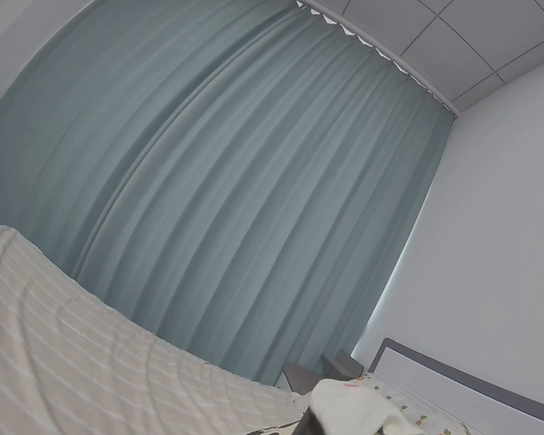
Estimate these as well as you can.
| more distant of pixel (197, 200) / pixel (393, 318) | pixel (197, 200) |
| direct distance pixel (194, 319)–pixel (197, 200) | 0.64 m |
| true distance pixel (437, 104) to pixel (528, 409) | 2.31 m |
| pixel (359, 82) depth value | 1.72 m |
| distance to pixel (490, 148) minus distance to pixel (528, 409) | 0.84 m |
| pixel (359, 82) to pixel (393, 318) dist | 1.70 m |
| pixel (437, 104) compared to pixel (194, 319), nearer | pixel (194, 319) |
